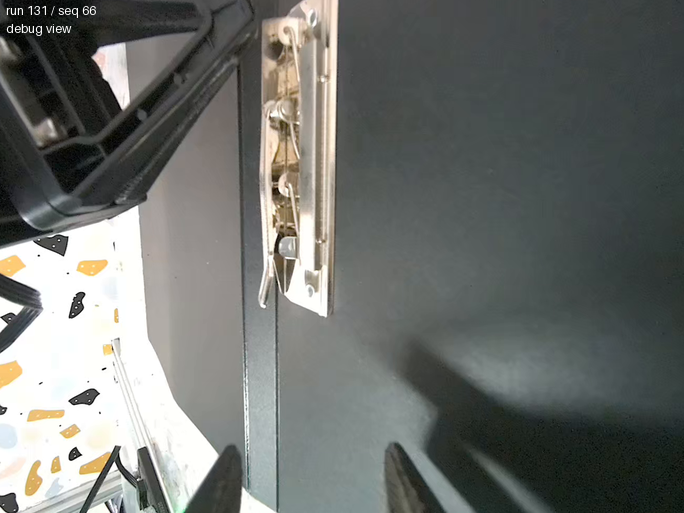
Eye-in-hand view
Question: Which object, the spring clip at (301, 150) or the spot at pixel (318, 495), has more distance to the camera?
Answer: The spot at pixel (318, 495)

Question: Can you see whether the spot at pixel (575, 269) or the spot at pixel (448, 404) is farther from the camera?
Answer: The spot at pixel (448, 404)

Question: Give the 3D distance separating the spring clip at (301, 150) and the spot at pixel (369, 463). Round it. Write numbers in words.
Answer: Ten centimetres

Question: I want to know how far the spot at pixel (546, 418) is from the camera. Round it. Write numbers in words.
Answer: Seven centimetres

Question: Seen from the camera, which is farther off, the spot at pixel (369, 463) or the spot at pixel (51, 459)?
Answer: The spot at pixel (51, 459)

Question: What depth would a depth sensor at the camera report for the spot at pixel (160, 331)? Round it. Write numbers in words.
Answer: Thirty-one centimetres

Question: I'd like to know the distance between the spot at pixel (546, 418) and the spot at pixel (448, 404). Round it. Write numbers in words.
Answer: Two centimetres

